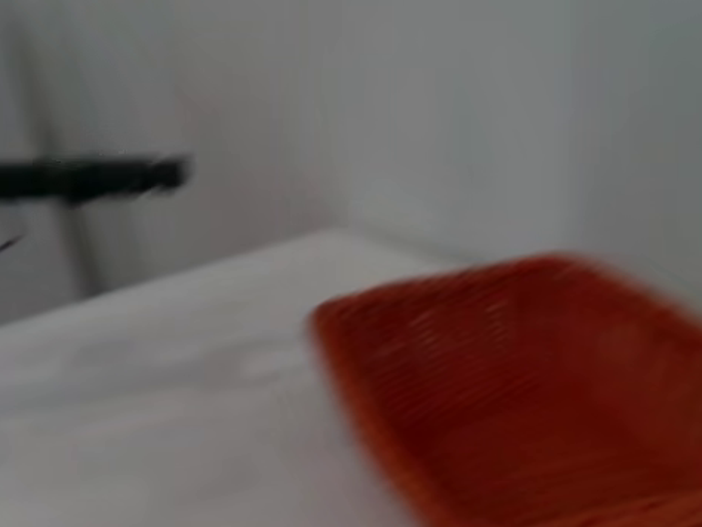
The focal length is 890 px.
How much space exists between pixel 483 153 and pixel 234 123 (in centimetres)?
48.8

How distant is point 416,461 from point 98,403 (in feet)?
0.966

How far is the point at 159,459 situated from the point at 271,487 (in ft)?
0.337

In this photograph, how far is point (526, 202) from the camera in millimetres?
797

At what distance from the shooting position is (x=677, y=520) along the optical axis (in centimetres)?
38.0

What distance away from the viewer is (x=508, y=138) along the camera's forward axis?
0.788 meters

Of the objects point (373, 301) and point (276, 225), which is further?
point (276, 225)

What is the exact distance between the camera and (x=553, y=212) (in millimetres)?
772

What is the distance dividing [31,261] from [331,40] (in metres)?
0.947

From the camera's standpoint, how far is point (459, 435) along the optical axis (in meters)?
0.608

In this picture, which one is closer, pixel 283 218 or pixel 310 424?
pixel 310 424

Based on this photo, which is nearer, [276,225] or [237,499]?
[237,499]

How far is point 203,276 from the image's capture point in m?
1.006

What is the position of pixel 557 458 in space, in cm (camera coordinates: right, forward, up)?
(13.0, 56.8, -12.3)

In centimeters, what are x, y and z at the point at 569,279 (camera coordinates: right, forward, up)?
(15.7, 64.3, -1.1)

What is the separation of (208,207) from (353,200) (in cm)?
40.5

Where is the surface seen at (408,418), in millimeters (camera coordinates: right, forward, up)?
(38, 605, -104)

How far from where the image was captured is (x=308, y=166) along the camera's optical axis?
1.102 metres

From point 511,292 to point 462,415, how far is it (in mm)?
94

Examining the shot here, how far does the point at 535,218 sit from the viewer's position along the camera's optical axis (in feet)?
2.608

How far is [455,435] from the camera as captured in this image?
60.8cm
